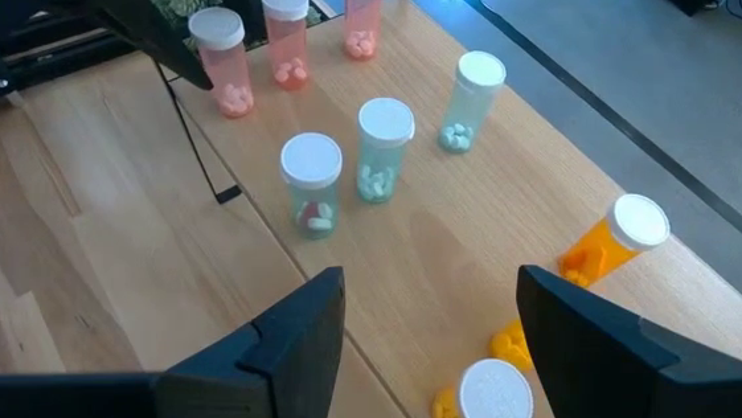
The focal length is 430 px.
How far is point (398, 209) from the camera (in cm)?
25.4
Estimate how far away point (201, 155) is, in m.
0.42
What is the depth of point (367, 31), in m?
0.29
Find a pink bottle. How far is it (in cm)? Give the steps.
Pixel: (217, 28)
Endpoints: (205, 69), (245, 54)
Apparent span = sqrt((245 - 205)^2 + (69 - 54)^2) = 43 px
Real span ≈ 2.4 cm
Depth = focal length * real span / apparent span = 430 * 2.4 / 43 = 24.0 cm
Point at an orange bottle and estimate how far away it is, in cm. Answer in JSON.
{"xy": [634, 228], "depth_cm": 18.9}
